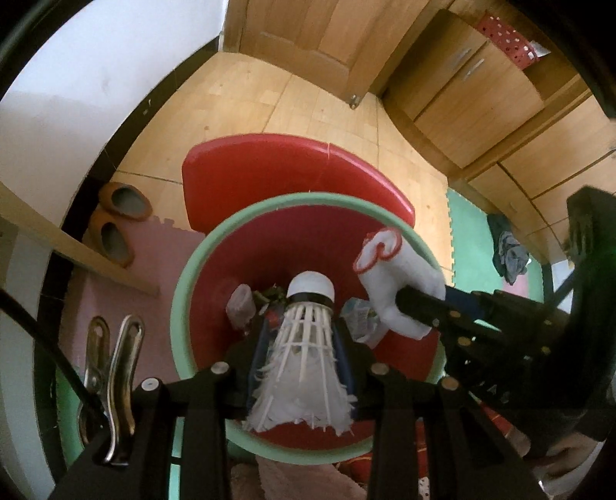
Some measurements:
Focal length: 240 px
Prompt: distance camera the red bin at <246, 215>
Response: Close to 19.4 centimeters.

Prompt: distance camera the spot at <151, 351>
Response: Close to 52.6 centimeters.

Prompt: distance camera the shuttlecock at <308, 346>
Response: Close to 9.1 centimeters.

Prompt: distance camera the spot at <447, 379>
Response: Close to 6.6 centimeters.

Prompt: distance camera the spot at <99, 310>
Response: Close to 50.1 centimeters.

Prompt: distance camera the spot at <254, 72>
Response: Close to 89.1 centimeters.

